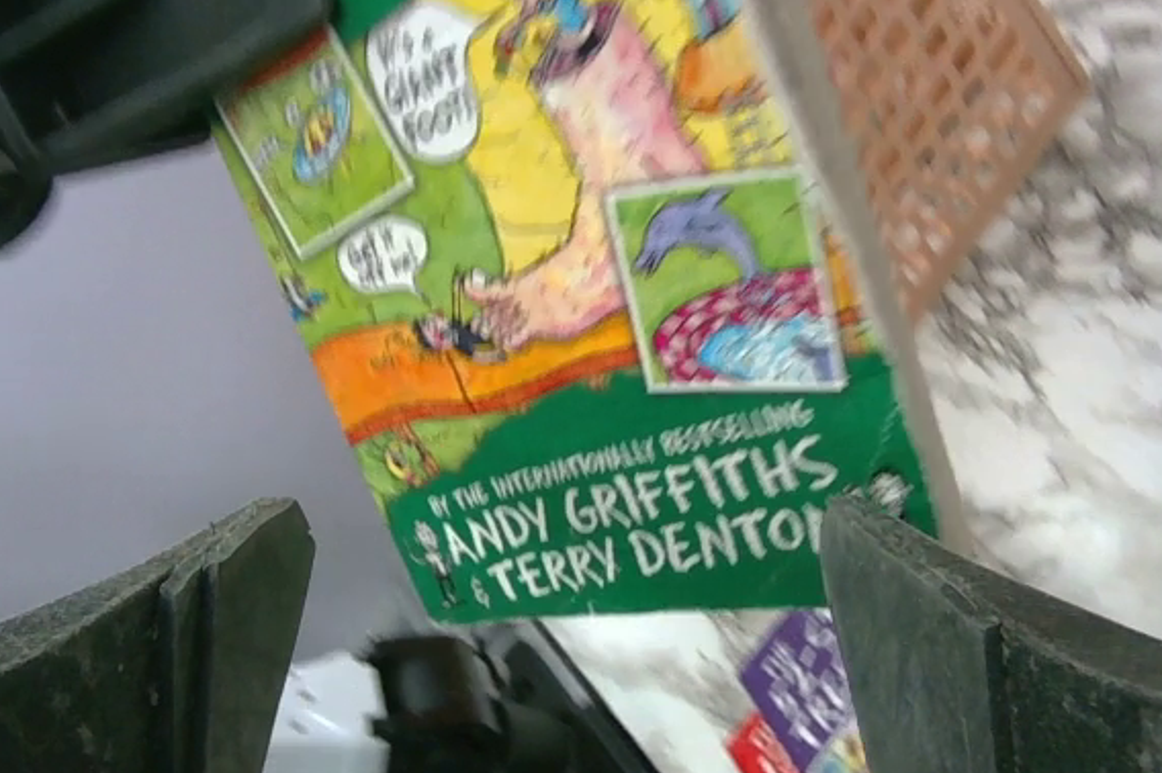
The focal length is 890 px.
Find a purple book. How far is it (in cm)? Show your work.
Position in the image: (794, 673)
Endpoints: (772, 629), (838, 730)
Size in the image = sqrt((838 - 772)^2 + (730 - 629)^2) = 121 px
Physical size: about 5.7 cm
Distance from the camera = focal length * physical size / size in the image = 890 * 5.7 / 121 = 41.9 cm
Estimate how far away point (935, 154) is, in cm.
45.4
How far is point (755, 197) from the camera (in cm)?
14.4
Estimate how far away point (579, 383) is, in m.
0.173
